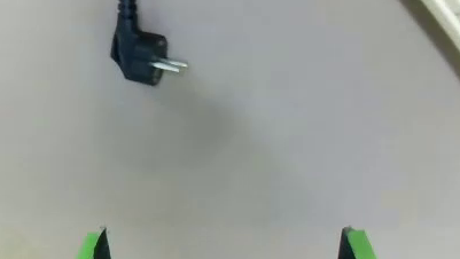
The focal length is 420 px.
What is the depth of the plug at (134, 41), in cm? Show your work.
True size ≈ 3.2 cm
Opposite edges: (111, 58), (148, 32)
Size in pixels = √((148 - 111)² + (58 - 32)²) = 45 px
Distance = focal length · true size / size in pixels = 420 · 3.2 / 45 = 29.9 cm
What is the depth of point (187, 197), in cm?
31.7
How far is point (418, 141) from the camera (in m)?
0.327
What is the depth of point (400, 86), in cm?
32.1
